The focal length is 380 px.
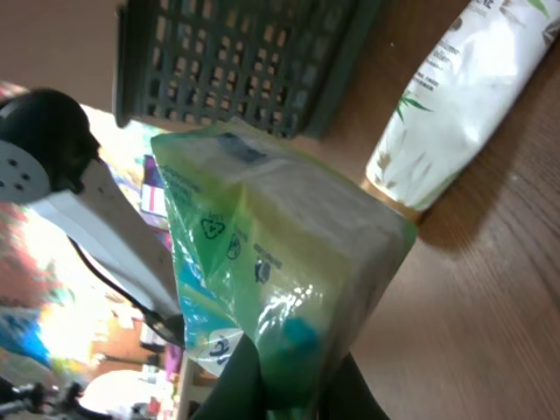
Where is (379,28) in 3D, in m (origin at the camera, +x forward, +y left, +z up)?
(0.442, -0.118, 0.214)

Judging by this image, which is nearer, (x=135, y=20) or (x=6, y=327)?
(x=135, y=20)

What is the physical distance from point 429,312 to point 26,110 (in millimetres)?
354

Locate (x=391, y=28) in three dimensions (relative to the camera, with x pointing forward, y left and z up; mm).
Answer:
(407, -121, 197)

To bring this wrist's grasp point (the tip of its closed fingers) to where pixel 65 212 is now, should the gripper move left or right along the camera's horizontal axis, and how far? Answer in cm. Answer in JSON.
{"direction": "left", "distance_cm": 19.7}

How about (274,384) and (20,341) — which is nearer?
(274,384)

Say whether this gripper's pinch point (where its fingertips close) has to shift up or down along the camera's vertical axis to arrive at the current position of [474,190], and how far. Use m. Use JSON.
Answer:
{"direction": "up", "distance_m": 0.046}

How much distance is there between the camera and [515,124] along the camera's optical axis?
205mm

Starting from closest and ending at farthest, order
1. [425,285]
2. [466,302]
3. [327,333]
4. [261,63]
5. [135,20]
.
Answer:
1. [327,333]
2. [466,302]
3. [425,285]
4. [135,20]
5. [261,63]

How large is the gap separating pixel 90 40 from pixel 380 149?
0.737 m

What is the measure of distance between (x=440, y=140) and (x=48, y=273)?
3988 millimetres

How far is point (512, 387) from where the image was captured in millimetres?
169

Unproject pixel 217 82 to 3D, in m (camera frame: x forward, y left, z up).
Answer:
(0.487, 0.080, 0.164)

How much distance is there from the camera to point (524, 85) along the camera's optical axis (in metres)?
0.201

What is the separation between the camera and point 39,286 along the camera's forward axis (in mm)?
3518

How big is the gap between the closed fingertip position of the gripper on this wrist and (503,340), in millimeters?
139

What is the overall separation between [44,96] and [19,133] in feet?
0.192

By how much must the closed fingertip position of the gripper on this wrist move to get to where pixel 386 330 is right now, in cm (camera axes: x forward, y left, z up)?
(18.5, -7.8, -5.5)

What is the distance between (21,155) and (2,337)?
4349 millimetres

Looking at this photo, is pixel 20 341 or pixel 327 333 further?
pixel 20 341

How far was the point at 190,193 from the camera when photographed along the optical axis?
0.095 metres

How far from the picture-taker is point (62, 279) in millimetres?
3511

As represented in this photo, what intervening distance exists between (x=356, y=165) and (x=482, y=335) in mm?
247

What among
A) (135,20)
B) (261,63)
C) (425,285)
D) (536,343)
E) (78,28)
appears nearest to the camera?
(536,343)

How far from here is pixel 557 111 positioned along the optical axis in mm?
181

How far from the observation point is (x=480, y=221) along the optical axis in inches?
8.41

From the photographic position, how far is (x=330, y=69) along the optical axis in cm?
49.5
